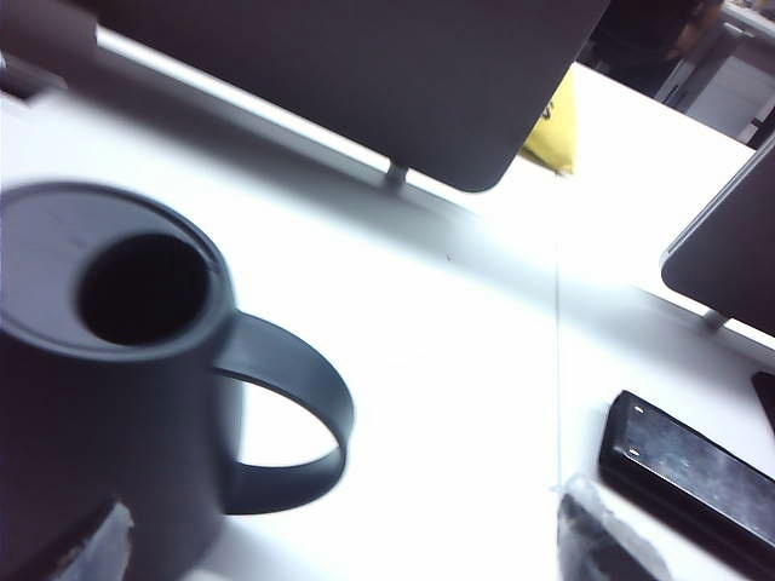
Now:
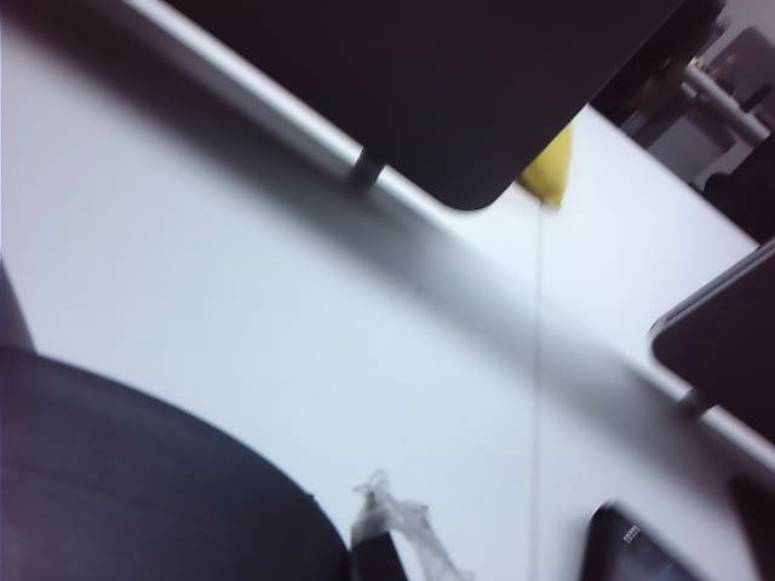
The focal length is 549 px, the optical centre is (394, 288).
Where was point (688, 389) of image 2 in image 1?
[706, 308]
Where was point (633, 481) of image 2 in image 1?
[650, 381]
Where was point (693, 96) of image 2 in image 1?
[739, 33]
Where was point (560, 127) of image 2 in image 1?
[536, 111]
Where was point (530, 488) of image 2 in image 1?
[554, 389]
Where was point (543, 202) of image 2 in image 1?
[557, 173]
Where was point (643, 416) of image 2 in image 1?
[661, 333]
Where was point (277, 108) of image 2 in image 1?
[321, 142]
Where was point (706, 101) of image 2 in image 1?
[753, 35]
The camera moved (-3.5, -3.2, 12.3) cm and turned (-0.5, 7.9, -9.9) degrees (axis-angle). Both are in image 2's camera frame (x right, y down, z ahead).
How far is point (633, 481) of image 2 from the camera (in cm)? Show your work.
Match in image 1: (650, 381)
Lens distortion: small
Corrected for the turn = (650, 381) rotated by (0.5, -7.9, 9.9) degrees = (545, 406)
Shift in x = 545 - 633 = -88 px
Pixels from centre = 545 - 394 = 151 px
Depth = (focal length * move right - pixels from centre * move ahead) / shift = (549 * (-3.5) - 151 * 12.3) / (-88) = (-1921.5 - 1857.3) / (-88) = -3778.8 / (-88) = 42.9 cm
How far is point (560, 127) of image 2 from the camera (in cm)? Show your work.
Match in image 1: (536, 111)
Lens distortion: small
Corrected for the turn = (536, 111) rotated by (0.5, -7.9, 9.9) degrees = (486, 131)
Shift in x = 486 - 560 = -74 px
Pixels from centre = 486 - 394 = 92 px
Depth = (focal length * move right - pixels from centre * move ahead) / shift = (549 * (-3.5) - 92 * 12.3) / (-74) = (-1921.5 - 1131.6) / (-74) = -3053.1 / (-74) = 41.3 cm
